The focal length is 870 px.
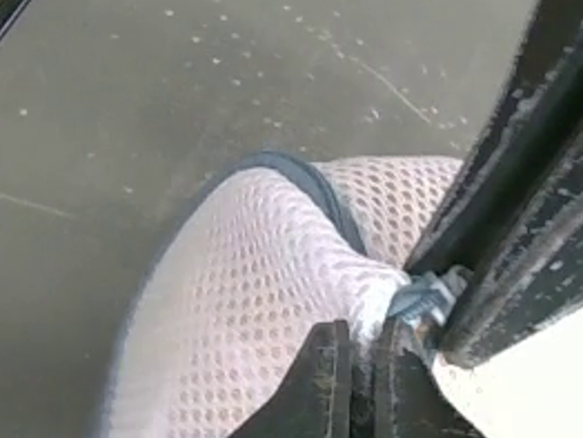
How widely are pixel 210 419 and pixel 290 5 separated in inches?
9.63

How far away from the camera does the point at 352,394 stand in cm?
11.0

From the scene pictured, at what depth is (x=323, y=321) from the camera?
15.2 centimetres

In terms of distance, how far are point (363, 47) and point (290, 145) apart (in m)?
0.059

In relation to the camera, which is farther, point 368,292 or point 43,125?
point 43,125

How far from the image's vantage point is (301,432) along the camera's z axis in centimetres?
9.5

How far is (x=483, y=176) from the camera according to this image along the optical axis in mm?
139

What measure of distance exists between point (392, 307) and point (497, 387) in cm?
3.9

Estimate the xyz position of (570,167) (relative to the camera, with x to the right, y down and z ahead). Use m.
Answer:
(0.041, -0.008, 0.125)

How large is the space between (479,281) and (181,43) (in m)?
0.244

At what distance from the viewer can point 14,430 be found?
0.305 meters

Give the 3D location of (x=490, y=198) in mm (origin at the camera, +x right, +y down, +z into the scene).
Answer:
(33, -3, 141)

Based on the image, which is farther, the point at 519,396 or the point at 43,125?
the point at 43,125

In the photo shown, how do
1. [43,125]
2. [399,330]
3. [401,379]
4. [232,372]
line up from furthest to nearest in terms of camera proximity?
1. [43,125]
2. [232,372]
3. [399,330]
4. [401,379]

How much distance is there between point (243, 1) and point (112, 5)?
0.178 ft

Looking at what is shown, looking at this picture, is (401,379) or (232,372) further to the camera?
(232,372)

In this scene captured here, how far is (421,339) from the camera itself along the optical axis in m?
0.147

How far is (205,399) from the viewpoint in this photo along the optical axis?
17.5 cm

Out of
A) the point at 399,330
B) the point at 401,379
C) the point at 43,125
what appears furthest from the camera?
the point at 43,125

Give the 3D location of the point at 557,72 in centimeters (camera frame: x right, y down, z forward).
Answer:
(3.9, -2.2, 12.5)

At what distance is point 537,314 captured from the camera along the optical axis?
151mm

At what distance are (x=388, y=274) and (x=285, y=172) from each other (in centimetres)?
4.8

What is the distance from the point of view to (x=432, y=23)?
393 mm
